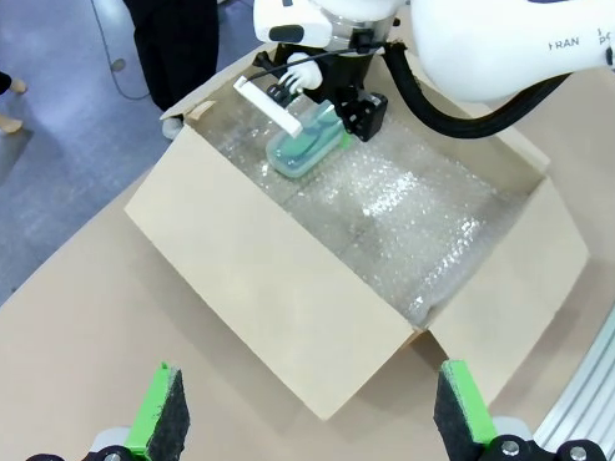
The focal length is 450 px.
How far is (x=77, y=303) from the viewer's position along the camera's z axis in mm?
524

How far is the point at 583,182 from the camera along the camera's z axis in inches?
23.63

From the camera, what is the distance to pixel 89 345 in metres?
0.50

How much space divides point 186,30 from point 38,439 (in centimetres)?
104.9

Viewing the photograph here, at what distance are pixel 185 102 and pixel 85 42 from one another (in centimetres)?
192.4

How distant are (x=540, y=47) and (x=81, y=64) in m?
2.19

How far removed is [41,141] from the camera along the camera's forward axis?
5.671ft

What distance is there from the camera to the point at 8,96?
185.7 cm

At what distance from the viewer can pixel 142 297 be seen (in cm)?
53.1

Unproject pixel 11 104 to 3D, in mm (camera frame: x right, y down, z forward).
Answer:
(-1441, -641, 1832)

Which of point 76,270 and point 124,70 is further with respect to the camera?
point 124,70

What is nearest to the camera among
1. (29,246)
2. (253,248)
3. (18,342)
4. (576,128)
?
(253,248)

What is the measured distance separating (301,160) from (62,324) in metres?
0.37

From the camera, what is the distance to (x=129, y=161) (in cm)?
167.5

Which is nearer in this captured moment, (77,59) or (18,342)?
(18,342)

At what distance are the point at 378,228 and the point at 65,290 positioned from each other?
41.3 cm

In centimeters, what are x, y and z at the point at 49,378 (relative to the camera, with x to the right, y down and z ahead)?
(-32.4, 18.3, 48.3)

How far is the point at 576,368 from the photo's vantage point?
489mm

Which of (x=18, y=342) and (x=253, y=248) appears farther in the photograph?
(x=18, y=342)

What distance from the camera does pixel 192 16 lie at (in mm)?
1097

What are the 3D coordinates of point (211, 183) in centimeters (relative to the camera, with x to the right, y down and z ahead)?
(-10.5, -5.2, 48.9)

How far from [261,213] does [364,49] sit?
19.5 centimetres

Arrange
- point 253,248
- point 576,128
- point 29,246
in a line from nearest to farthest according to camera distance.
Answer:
1. point 253,248
2. point 576,128
3. point 29,246
